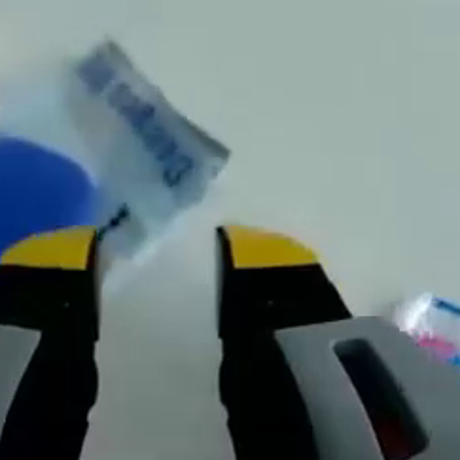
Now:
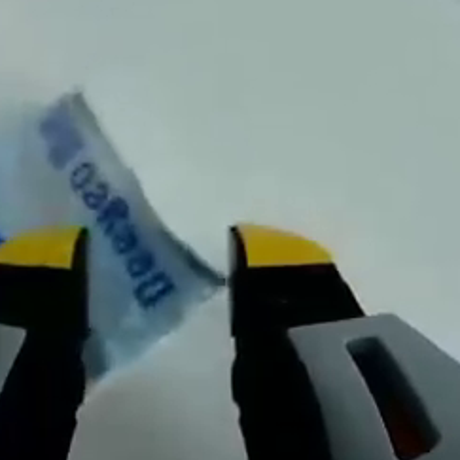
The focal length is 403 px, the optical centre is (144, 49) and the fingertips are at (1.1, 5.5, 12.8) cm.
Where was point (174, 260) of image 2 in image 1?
[195, 144]
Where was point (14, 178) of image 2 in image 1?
[61, 110]
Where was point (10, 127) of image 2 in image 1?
[55, 72]
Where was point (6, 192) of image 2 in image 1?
[55, 121]
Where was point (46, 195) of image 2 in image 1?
[89, 117]
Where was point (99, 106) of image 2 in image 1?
[129, 51]
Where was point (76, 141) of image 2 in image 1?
[111, 74]
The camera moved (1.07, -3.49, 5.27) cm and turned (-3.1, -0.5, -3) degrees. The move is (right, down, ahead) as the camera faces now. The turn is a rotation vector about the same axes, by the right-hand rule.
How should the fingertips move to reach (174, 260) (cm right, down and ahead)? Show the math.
In image 1: (195, 144)
Lens distortion: too large to triangulate
Depth ≈ 11.1 cm
Right of the camera ≈ 0.9 cm
Down from the camera ≈ 6.5 cm
From the fingertips = (right, down, depth) - fingertips = (0.9, 6.5, 11.1) - (1.1, 5.5, 12.8) = (-0.2, 1.0, -1.7) cm
Would the fingertips close on that exact spot? yes
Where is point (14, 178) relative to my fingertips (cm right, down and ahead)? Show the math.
In image 1: (61, 110)
Lens distortion: too large to triangulate
Depth ≈ 15.2 cm
Right of the camera ≈ -5.3 cm
Down from the camera ≈ 5.3 cm
From the fingertips = (right, down, depth) - fingertips = (-5.3, 5.3, 15.2) - (1.1, 5.5, 12.8) = (-6.4, -0.2, 2.4) cm
Would the fingertips close on that exact spot? no
